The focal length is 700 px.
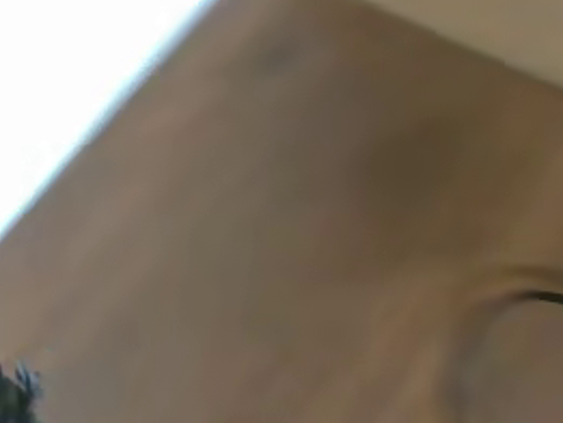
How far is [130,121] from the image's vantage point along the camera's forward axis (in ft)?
1.726

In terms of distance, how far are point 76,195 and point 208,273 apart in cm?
13.5

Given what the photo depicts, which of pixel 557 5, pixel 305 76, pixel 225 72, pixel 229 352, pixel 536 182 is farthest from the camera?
pixel 225 72

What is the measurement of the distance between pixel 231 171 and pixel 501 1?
0.665 feet

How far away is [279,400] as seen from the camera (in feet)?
1.265

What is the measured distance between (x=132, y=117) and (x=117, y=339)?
0.168 m

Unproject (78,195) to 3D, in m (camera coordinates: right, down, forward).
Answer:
(-0.142, -0.012, 0.515)

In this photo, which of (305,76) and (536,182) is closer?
(536,182)

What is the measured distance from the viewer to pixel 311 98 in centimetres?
46.7

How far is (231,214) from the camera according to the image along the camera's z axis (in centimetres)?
45.2

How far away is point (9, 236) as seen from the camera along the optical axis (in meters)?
0.526

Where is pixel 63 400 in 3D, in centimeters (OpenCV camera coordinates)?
(-13.0, 11.4, 44.5)

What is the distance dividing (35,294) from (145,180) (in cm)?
10.5

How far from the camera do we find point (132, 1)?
19.82 inches

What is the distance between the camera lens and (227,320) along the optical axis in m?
0.420

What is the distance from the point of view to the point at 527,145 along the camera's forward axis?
1.271 feet

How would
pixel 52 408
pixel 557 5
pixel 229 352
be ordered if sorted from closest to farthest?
1. pixel 557 5
2. pixel 229 352
3. pixel 52 408

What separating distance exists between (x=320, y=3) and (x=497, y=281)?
0.820 feet

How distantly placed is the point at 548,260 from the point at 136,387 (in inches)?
9.74

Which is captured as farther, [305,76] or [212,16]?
[212,16]

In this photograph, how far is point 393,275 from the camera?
0.388 m

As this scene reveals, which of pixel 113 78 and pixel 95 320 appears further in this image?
pixel 113 78

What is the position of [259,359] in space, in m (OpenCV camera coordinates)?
(-0.011, 0.083, 0.401)
